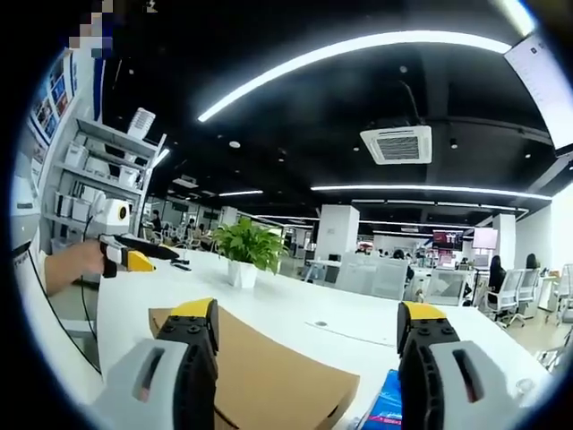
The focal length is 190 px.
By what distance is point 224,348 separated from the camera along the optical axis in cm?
19.0

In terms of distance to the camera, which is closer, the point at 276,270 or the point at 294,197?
the point at 276,270

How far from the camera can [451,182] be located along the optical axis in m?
3.026

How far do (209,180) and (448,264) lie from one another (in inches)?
240.71

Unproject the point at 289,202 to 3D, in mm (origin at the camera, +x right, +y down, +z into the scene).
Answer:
(-340, -426, 5141)

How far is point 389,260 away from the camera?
3.579 feet

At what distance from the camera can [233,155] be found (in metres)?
3.687

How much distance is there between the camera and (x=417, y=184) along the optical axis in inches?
134.10

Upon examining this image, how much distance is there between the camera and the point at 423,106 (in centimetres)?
166.0

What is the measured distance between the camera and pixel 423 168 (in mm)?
2943

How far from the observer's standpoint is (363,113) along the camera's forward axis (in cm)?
210.7

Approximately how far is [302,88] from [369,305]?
2292mm

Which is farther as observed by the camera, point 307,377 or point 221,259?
point 221,259

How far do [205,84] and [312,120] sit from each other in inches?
63.72

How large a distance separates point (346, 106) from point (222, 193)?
4.424 metres

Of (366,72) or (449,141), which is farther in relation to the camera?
(449,141)

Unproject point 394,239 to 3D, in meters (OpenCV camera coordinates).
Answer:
(2.733, 0.626, 5.105)

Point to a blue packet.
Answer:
[387, 403]
